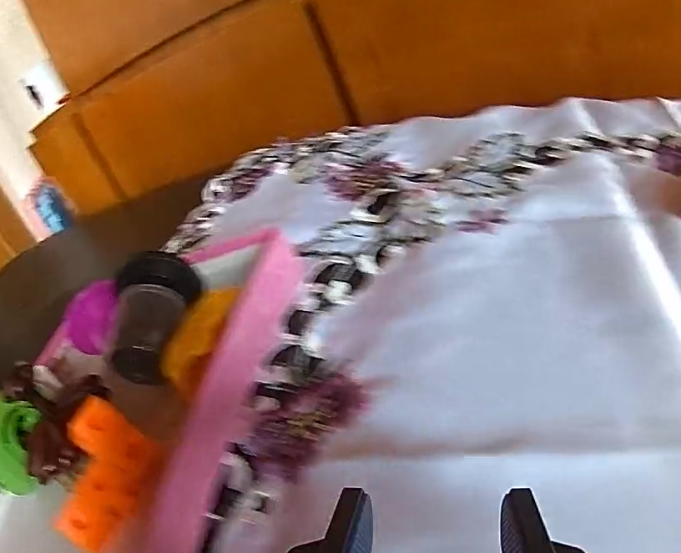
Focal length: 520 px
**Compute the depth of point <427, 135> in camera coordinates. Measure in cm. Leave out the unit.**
40.2

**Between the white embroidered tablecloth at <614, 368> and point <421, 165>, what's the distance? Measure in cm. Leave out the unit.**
22.6

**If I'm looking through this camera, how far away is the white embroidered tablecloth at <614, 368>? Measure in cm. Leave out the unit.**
17.0

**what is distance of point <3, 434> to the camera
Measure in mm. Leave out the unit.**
233

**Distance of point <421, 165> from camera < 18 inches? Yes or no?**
yes

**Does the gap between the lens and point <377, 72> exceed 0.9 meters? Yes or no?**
no

